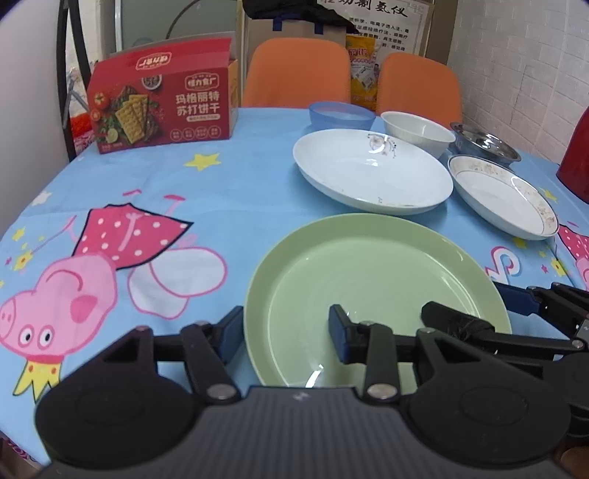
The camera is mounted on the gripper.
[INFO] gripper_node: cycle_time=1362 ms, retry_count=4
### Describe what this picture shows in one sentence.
A black gripper reaches toward a pale green plate on a table with a cartoon-patterned cloth, with white dishes, bowls, a red cracker box and orange chairs behind it.

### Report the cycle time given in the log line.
The cycle time is 1362 ms.

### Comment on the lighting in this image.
The scene is brightly and fairly evenly lit, with some shiny reflections on the dishes.

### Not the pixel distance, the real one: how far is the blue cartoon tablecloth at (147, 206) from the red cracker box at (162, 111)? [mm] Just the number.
175

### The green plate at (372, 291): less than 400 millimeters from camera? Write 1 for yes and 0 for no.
1

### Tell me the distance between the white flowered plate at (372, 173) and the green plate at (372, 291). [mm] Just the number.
183

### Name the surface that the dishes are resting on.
A table with a blue cartoon tablecloth

